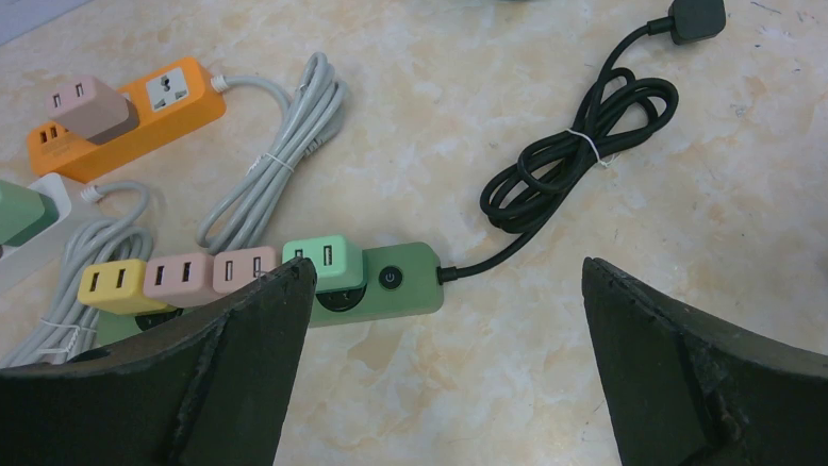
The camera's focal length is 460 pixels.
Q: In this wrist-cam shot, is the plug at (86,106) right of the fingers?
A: No
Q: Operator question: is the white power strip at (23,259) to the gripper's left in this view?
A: Yes
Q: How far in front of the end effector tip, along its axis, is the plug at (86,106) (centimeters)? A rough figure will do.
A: Approximately 20 cm
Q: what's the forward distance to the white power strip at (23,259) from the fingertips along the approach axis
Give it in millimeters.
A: Approximately 123 mm
